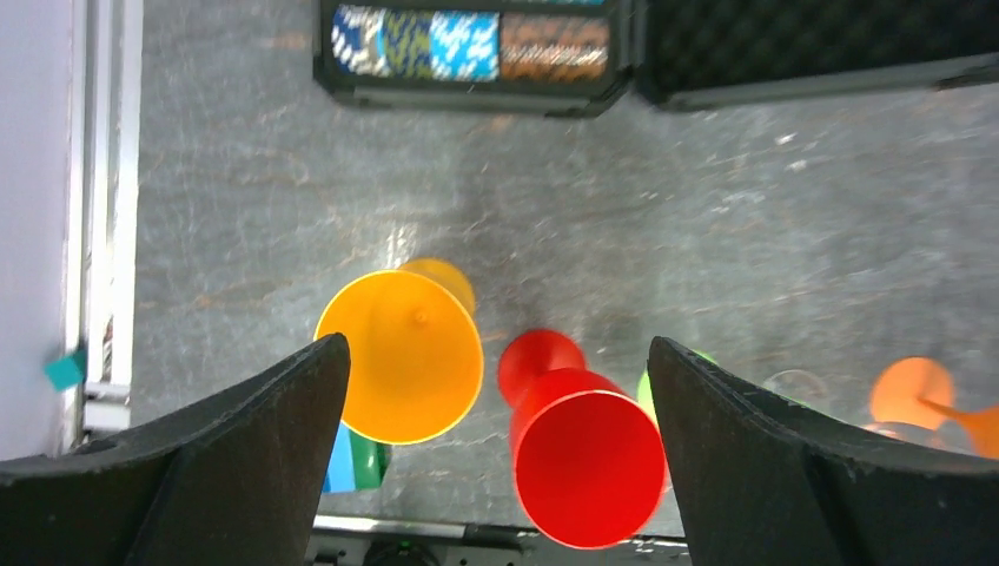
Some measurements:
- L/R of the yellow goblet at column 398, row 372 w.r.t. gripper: Left.
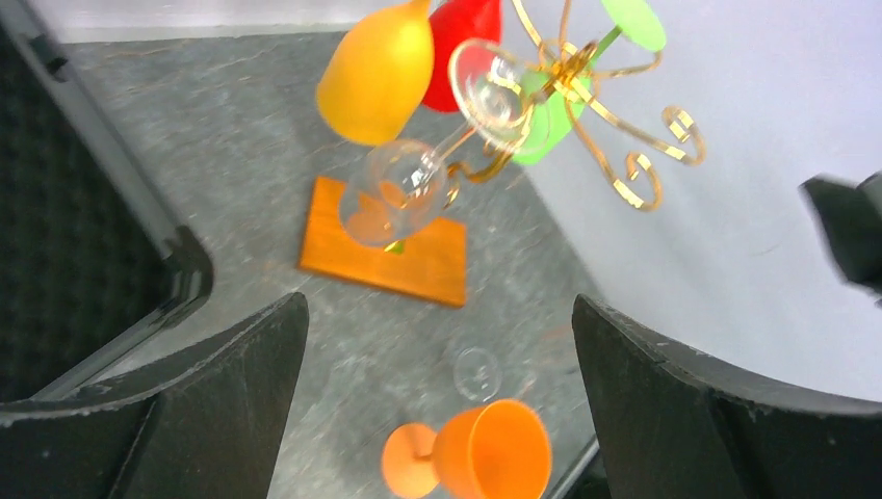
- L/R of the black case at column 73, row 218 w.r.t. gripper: Left.
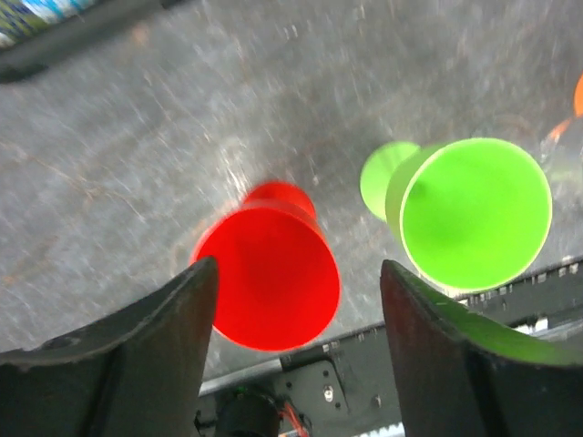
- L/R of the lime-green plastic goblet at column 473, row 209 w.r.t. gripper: Right.
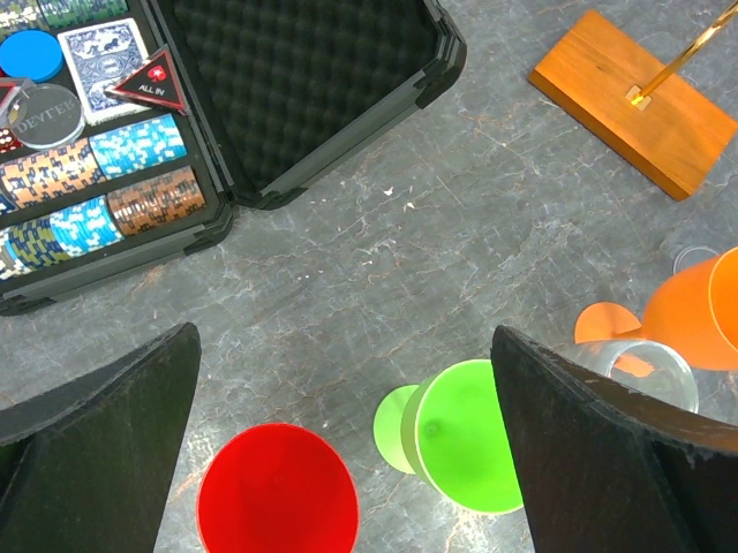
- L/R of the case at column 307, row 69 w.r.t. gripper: Left.
